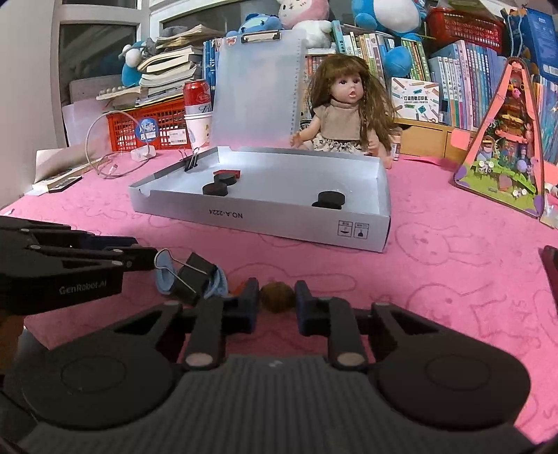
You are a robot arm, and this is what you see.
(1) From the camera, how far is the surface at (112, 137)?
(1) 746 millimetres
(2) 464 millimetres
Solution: 1
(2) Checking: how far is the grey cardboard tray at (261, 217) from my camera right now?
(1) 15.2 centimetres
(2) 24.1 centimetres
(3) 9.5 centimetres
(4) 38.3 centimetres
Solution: 2
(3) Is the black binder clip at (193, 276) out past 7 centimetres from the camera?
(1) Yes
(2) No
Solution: 1
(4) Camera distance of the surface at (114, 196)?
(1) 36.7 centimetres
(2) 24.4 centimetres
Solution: 1
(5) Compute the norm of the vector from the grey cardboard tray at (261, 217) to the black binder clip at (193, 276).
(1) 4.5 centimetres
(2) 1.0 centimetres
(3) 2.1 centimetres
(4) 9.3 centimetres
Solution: 4
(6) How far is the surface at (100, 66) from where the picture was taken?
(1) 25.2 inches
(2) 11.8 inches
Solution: 1
